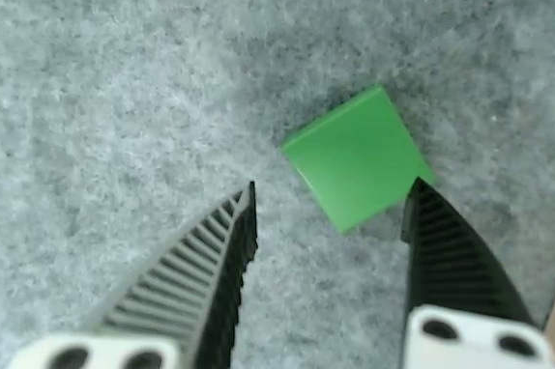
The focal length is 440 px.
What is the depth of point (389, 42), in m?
0.134
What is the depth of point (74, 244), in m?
0.149
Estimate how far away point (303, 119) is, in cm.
14.0
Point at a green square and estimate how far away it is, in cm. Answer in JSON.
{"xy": [357, 156], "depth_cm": 13.4}
